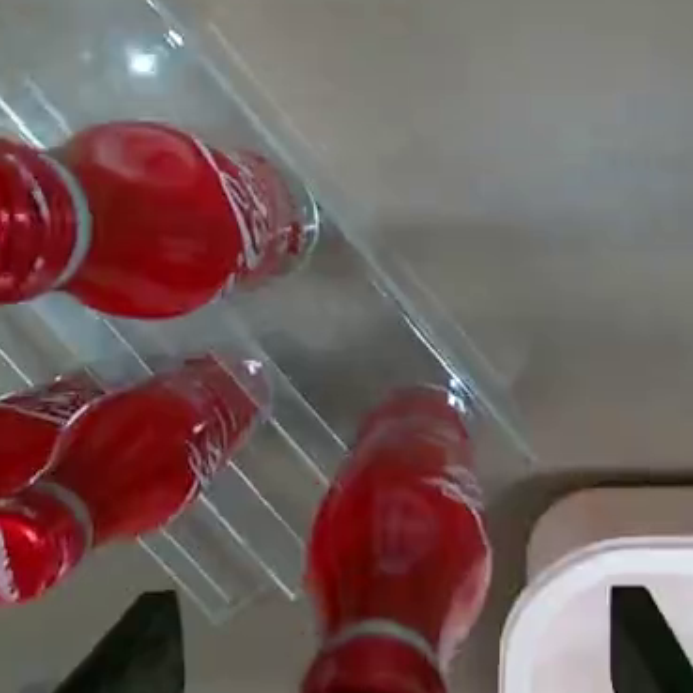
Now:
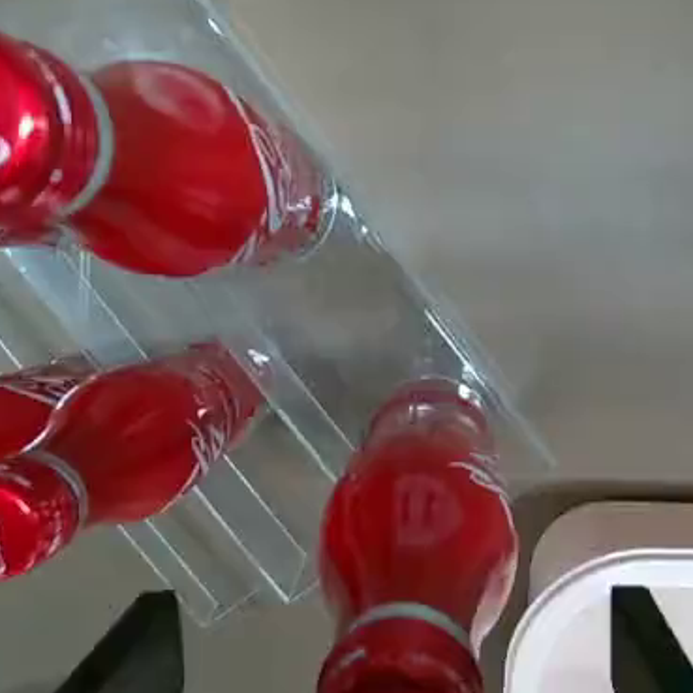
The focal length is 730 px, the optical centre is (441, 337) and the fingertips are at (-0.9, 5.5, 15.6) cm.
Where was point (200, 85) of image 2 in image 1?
[169, 139]
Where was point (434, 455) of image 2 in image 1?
[411, 469]
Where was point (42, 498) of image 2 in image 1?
[49, 527]
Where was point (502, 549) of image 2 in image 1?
[472, 560]
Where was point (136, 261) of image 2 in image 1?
[124, 309]
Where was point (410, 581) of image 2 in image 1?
[383, 597]
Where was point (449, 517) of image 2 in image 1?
[423, 531]
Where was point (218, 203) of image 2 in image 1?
[195, 252]
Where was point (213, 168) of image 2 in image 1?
[187, 220]
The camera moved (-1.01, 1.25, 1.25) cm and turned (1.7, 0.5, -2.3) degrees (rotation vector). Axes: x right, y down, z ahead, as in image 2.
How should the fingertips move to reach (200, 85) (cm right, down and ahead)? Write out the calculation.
Same point in image 1: (169, 139)
Lens distortion: small
Without the rotation = (169, 139) rotated by (-1.7, -0.5, 2.3) degrees = (172, 151)
Parallax in y = 151 - 85 = 66 px
Pixels from centre = 151 - 337 = -186 px
Depth = (focal length * move down - pixels from centre * move ahead) / parallax = (730 * 1.25 - (-186) * 1.25) / 66 = (912.5 - (-232.5)) / 66 = 1145 / 66 = 17.3 cm
Right of the camera = (x - centre x) * depth / focal length = (200 - 441) * 17.3 / 730 = -5.7 cm
Down from the camera = (y - centre y) * depth / focal length = (85 - 337) * 17.3 / 730 = -6.0 cm
Offset = (right, down, depth) - fingertips = (-5.7, -6.0, 17.3) - (-0.9, 5.5, 15.6) = (-4.8, -11.5, 1.7) cm
Between the fingers? no
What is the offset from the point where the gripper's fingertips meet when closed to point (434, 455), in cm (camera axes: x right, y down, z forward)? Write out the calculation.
Same point in image 1: (411, 469)
Lens distortion: small
Without the rotation = (411, 469) rotated by (-1.7, -0.5, 2.3) degrees = (399, 490)
Parallax in x = 399 - 434 = -35 px
Pixels from centre = 399 - 441 = -42 px
Depth = (focal length * move right - pixels from centre * move ahead) / parallax = (730 * (-1.01) - (-42) * 1.25) / (-35) = (-737.3 - (-52.5)) / (-35) = -684.8 / (-35) = 19.6 cm
Right of the camera = (x - centre x) * depth / focal length = (434 - 441) * 19.6 / 730 = -0.2 cm
Down from the camera = (y - centre y) * depth / focal length = (455 - 337) * 19.6 / 730 = 3.2 cm
Offset = (right, down, depth) - fingertips = (-0.2, 3.2, 19.6) - (-0.9, 5.5, 15.6) = (0.7, -2.3, 4.0) cm
Between the fingers? no
